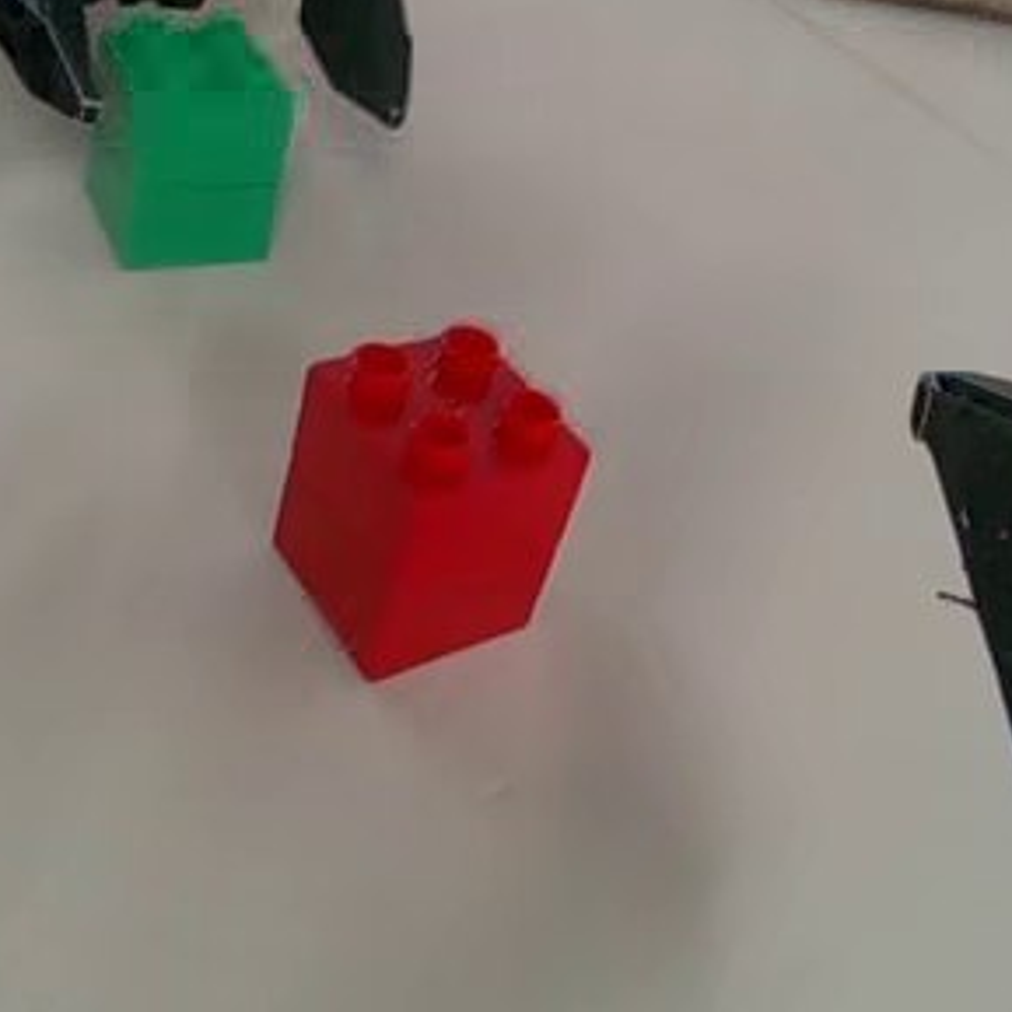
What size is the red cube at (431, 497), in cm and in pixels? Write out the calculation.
Physical size ≈ 4.7 cm
Opposite edges: (372, 344), (486, 638)
Size in the image = √((486 - 372)² + (638 - 344)²) = 315 px
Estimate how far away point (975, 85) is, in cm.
45.3
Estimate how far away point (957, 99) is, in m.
0.437
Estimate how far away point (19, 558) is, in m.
0.203
